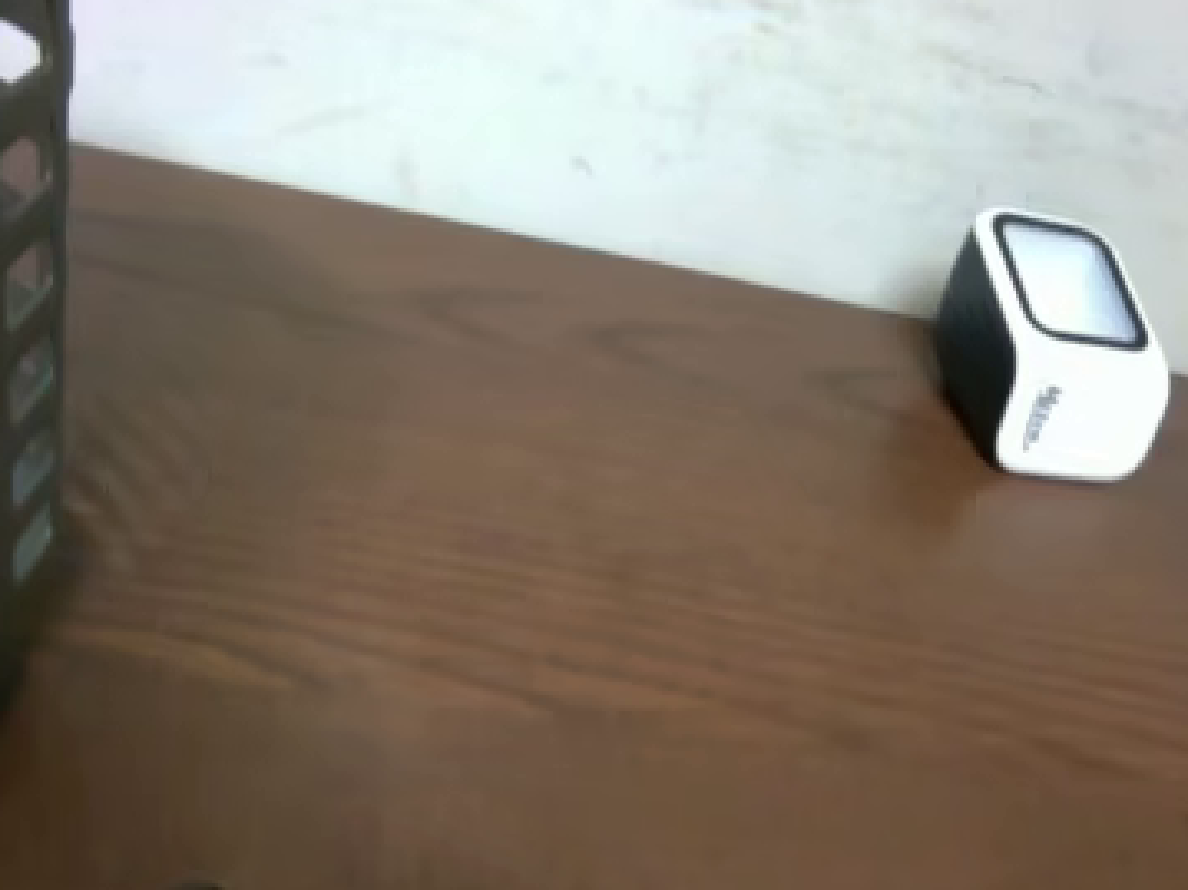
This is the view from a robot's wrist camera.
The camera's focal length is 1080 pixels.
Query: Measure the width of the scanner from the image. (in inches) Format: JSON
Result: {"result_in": 4.3}
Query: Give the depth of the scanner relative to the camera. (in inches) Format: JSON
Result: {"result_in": 19.1}
